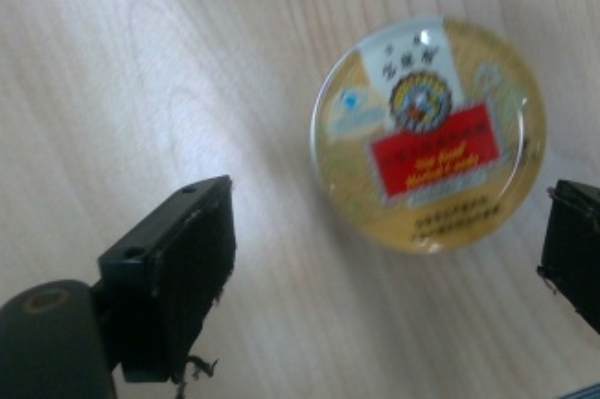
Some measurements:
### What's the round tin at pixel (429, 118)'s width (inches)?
I'd say 2.7 inches.

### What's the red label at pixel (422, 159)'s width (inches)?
I'd say 0.5 inches.

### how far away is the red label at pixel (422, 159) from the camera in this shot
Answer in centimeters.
About 11.9 centimeters.

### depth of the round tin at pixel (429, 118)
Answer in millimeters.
Its depth is about 116 millimeters.

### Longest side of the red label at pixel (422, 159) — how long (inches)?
Looks like 1.4 inches.

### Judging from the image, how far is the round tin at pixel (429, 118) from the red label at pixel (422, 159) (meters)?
My estimate is 0.012 meters.

